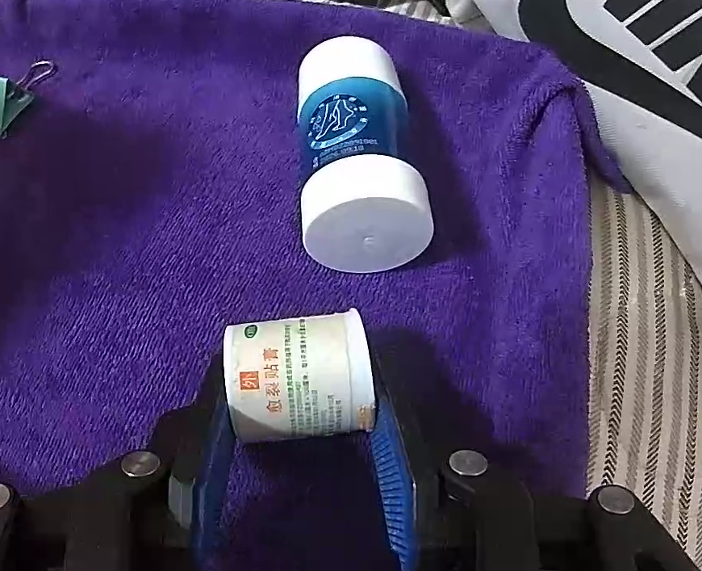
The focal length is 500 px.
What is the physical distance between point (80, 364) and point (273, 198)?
0.080 m

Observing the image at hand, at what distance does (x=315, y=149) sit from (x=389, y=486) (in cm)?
8.9

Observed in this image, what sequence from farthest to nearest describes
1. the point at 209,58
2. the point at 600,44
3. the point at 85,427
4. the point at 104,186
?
the point at 209,58 > the point at 104,186 > the point at 600,44 > the point at 85,427

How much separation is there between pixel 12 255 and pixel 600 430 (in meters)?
0.199

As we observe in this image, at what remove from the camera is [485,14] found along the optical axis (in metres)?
0.186

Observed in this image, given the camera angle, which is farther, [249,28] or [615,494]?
[249,28]

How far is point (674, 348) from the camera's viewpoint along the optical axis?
0.143m

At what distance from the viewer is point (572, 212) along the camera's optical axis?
4.93 inches

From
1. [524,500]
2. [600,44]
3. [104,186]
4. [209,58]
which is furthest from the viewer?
[209,58]

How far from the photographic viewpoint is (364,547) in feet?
0.355

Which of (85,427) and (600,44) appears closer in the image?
(85,427)

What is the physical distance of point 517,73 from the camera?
157 mm

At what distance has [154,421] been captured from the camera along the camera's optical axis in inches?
4.74

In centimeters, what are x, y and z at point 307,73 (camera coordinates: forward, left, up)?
(15.4, 1.4, 7.0)

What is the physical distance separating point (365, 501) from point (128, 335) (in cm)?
7.9

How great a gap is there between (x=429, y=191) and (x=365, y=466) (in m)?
0.090

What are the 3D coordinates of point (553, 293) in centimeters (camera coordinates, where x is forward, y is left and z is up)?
(11.5, -5.0, -0.3)

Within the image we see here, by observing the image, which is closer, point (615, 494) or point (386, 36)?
point (615, 494)

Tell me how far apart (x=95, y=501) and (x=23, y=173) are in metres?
0.154

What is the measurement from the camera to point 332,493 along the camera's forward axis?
0.115 m

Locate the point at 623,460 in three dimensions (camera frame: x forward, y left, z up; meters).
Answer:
(0.125, -0.081, -0.053)

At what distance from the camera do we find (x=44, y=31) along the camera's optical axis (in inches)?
7.41

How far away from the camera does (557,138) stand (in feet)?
0.463
